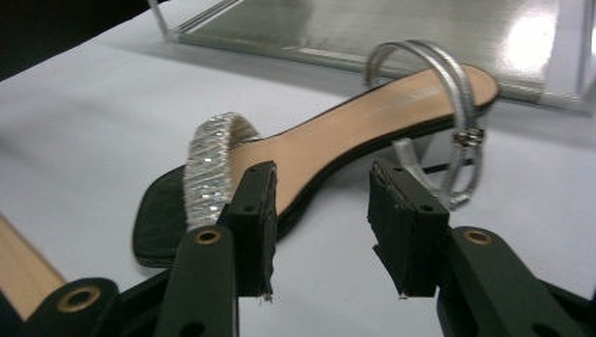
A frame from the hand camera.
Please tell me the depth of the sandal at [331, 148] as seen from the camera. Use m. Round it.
0.20

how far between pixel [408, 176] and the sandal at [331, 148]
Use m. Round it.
0.11

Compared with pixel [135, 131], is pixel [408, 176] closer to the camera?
Yes

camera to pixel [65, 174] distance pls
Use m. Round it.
0.27

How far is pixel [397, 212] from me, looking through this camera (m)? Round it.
0.08

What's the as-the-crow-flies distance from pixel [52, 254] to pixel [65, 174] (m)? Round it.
0.09

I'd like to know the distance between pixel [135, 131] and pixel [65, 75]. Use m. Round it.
0.22

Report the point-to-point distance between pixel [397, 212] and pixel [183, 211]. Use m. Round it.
0.16

